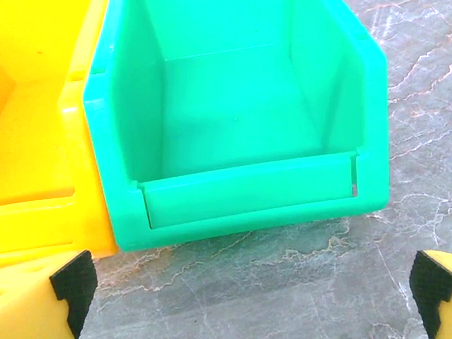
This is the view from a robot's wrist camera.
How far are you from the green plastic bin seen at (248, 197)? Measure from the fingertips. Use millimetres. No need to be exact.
46mm
